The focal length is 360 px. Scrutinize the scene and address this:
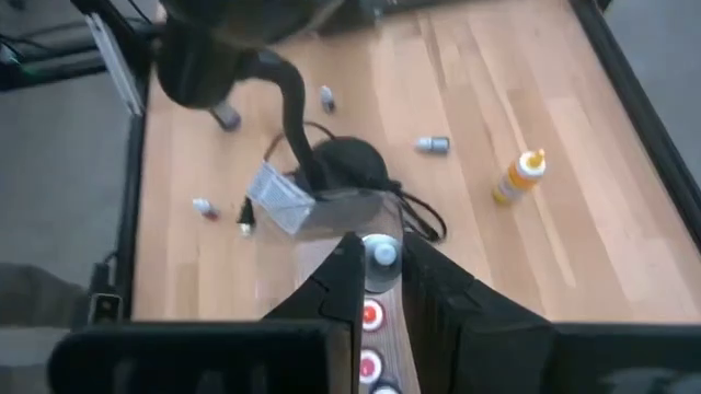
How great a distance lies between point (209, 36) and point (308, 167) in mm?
255

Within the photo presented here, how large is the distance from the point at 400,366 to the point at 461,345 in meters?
0.39

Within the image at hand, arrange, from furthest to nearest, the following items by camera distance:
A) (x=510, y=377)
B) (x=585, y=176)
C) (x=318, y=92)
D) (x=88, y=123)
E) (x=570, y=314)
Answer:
(x=88, y=123)
(x=318, y=92)
(x=585, y=176)
(x=570, y=314)
(x=510, y=377)

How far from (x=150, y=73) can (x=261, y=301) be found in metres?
0.46

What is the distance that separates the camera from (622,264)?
0.42 m

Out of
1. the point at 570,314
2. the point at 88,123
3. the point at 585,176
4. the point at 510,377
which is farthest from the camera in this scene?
the point at 88,123

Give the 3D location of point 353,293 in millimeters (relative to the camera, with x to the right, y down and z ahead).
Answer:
(1, 19, 71)

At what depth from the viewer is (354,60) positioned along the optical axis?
57.7 centimetres

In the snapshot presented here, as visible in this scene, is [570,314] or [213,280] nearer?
[570,314]

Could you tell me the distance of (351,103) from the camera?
1.795 feet

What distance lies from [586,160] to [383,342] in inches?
14.04

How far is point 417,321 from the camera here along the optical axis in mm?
84

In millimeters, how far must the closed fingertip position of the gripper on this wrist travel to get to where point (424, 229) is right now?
363

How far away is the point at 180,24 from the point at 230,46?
0.03 m

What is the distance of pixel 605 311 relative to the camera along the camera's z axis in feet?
1.31

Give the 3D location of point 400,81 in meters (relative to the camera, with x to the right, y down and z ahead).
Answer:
(0.079, -0.179, 0.551)

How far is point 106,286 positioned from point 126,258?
0.154 feet

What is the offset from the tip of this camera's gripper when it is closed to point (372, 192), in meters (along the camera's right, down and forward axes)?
(0.019, -0.025, 0.341)

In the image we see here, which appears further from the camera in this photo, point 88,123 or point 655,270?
point 88,123

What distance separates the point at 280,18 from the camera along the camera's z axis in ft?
0.62

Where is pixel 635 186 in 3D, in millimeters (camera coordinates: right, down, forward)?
(365, -13, 448)

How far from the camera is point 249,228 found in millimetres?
489

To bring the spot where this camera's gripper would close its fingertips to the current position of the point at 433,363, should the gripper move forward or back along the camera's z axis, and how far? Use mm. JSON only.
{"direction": "back", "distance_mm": 34}

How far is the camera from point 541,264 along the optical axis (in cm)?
42.9

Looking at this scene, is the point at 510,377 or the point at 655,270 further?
the point at 655,270

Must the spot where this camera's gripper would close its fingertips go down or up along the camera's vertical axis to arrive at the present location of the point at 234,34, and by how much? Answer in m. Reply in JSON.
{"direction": "up", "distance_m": 0.109}

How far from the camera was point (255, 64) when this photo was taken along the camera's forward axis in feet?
0.86
